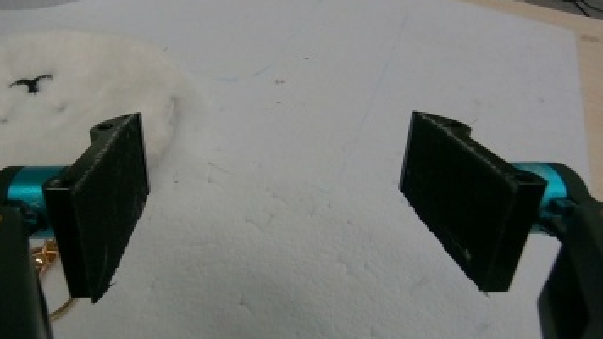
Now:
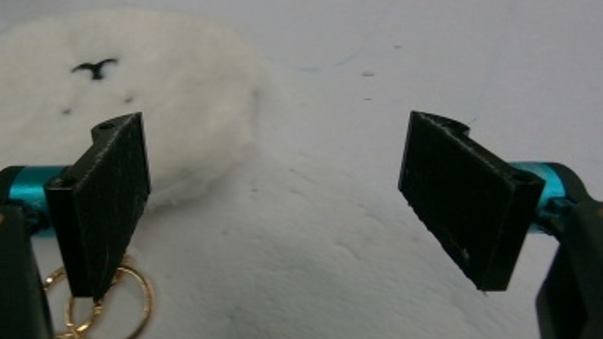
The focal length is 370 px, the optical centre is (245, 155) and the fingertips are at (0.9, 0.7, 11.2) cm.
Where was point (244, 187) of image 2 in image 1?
[168, 180]
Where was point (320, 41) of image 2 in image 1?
[238, 55]
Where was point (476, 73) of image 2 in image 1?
[372, 79]
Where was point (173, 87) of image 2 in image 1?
[101, 96]
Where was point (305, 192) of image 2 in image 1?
[220, 181]
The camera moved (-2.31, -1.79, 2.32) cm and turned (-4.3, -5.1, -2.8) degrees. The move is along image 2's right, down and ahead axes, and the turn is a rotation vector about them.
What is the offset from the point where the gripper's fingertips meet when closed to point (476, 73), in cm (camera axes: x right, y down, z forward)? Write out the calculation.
In image 1: (372, 79)
Lens distortion: small
Without the rotation = (372, 79) rotated by (4.3, 5.1, 2.8) degrees = (417, 54)
Shift in x = 417 − 476 = -59 px
Pixels from centre = 417 − 245 = 172 px
Depth = (focal length × move right − pixels from centre × move ahead) ÷ shift = (370 × (-2.31) − 172 × 2.32) ÷ (-59) = (-854.7 − 399.04) ÷ (-59) = -1253.74 ÷ (-59) = 21.2 cm
Right of the camera ≈ 13.4 cm
Down from the camera ≈ -4.7 cm
Offset = (right, down, depth) − fingertips = (13.4, -4.7, 21.2) − (0.9, 0.7, 11.2) = (12.5, -5.4, 10.0) cm
Would the fingertips close on that exact spot? no
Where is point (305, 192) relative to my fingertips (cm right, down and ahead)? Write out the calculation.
In image 1: (220, 181)
Lens distortion: small
Without the rotation = (220, 181) rotated by (4.3, 5.1, 2.8) degrees = (252, 153)
Shift in x = 252 − 305 = -53 px
Pixels from centre = 252 − 245 = 7 px
Depth = (focal length × move right − pixels from centre × move ahead) ÷ shift = (370 × (-2.31) − 7 × 2.32) ÷ (-53) = (-854.7 − 16.24) ÷ (-53) = -870.94 ÷ (-53) = 16.4 cm
Right of the camera = (x − centre x) × depth ÷ focal length = (305 − 245) × 16.4 ÷ 370 = 2.7 cm
Down from the camera = (y − centre y) × depth ÷ focal length = (192 − 155) × 16.4 ÷ 370 = 1.6 cm
Offset = (right, down, depth) − fingertips = (2.7, 1.6, 16.4) − (0.9, 0.7, 11.2) = (1.8, 0.9, 5.2) cm
Would the fingertips close on that exact spot? no
